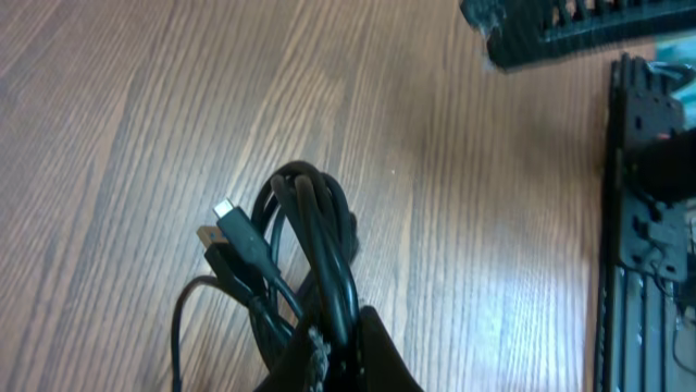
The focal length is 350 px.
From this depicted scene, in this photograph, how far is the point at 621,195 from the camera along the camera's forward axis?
0.35 meters

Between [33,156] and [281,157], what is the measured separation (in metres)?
0.21

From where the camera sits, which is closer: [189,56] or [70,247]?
[70,247]

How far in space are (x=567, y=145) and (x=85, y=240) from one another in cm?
47.7

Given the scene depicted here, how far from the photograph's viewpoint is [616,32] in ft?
0.38

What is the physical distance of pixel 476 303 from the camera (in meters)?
0.33

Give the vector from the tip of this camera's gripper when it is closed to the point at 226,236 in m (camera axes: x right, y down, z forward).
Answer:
(-0.049, -0.017, 0.049)

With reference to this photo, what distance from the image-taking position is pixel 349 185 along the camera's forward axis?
337 millimetres

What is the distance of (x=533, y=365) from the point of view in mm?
321

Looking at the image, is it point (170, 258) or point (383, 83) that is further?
point (383, 83)

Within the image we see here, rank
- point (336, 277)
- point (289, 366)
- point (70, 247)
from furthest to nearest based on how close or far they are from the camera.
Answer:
point (70, 247) > point (336, 277) > point (289, 366)

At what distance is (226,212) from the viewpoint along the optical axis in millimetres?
146

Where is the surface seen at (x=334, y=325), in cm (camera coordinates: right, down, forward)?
(-0.3, 3.0, 8.3)

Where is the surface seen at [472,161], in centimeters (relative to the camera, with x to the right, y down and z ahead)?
(12.6, -3.6, 36.2)

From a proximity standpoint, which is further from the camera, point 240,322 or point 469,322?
point 469,322

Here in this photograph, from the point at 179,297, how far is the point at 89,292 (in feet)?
0.23

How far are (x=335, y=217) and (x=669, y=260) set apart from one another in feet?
1.26

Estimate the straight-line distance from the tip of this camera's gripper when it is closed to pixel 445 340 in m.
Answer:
0.25

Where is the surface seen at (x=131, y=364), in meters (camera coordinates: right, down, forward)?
(-0.171, 0.132, 0.275)

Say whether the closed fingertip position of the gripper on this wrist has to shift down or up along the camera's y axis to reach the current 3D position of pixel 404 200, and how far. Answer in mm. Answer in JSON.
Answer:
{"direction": "up", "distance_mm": 30}

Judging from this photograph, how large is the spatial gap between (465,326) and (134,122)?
355 millimetres

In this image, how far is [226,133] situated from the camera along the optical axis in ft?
1.09

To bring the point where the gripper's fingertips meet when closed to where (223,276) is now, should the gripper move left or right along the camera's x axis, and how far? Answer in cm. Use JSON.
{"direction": "left", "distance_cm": 5.0}

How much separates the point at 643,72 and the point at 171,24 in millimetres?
518

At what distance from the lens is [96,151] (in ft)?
1.02

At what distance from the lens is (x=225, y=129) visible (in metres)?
0.33

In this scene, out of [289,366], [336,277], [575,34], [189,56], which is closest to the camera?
[289,366]
